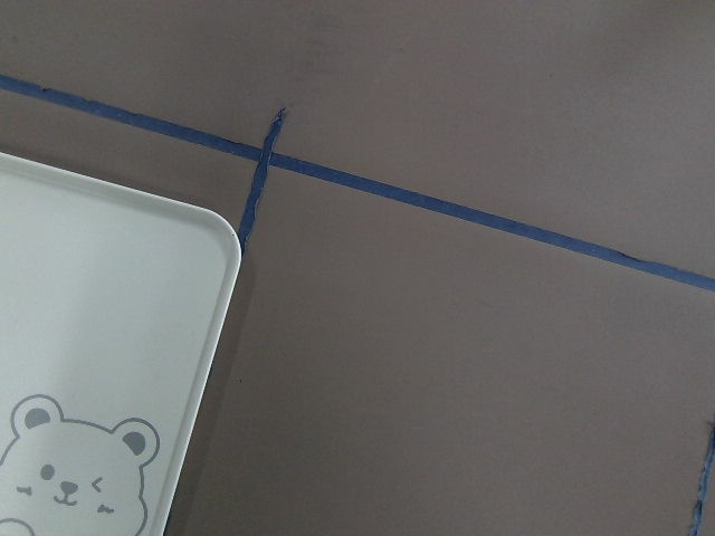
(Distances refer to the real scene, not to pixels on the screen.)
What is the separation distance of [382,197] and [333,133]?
61mm

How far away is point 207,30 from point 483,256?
0.270 m

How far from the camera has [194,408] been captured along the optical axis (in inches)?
14.53

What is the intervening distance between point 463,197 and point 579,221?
0.096 m

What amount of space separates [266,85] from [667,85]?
32.6cm

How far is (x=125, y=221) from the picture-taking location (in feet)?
1.227

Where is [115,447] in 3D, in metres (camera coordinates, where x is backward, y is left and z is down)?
(-0.366, 0.171, 0.124)

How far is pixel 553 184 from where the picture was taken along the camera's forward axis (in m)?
0.411

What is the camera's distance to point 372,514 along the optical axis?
38.4cm

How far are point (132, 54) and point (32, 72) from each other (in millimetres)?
71

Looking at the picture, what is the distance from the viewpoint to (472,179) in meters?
0.404

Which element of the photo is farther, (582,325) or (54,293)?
(582,325)

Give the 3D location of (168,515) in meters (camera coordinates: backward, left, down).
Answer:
(-0.367, 0.134, 0.173)

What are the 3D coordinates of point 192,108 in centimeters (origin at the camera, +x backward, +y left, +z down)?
(-38.5, 12.3, -12.0)

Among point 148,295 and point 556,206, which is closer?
point 148,295

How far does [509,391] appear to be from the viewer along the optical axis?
1.309 feet

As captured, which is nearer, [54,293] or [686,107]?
[54,293]

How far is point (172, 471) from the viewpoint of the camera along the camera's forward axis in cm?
36.6

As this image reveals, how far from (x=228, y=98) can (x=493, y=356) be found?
0.918 ft

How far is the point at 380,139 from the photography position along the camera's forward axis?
399mm

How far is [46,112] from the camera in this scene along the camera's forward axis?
1.228 ft
